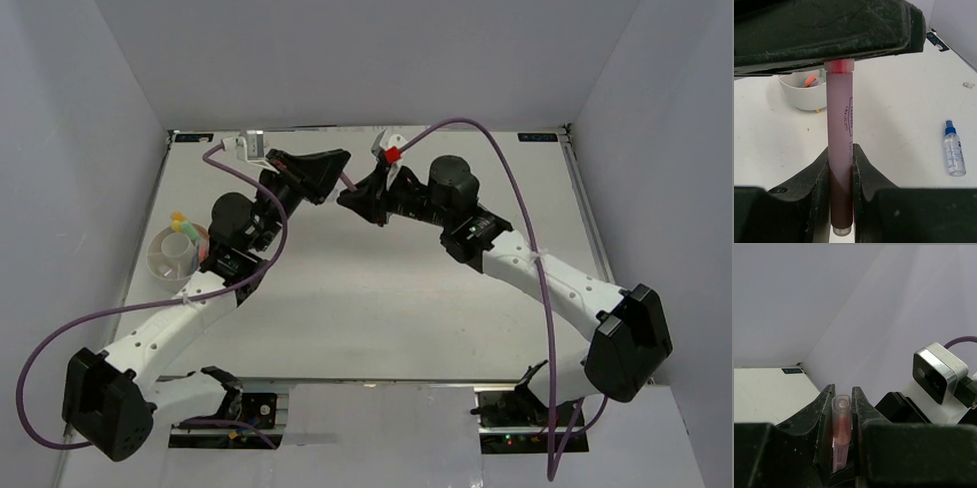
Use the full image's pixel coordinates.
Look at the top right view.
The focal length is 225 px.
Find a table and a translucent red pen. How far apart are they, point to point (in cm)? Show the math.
Table: pixel (899, 120), depth ≈ 53.9 cm
Translucent red pen: pixel (840, 115), depth ≈ 9.7 cm
Difference in the image plane ≈ 11.6 cm
Depth difference = 53.9 - 9.7 = 44.2 cm
Distance = √(difference in the image plane² + depth difference²) = √(11.6² + 44.2²) = 45.7 cm
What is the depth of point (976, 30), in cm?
62.0
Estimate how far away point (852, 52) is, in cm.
7.8
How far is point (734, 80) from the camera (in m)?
0.661
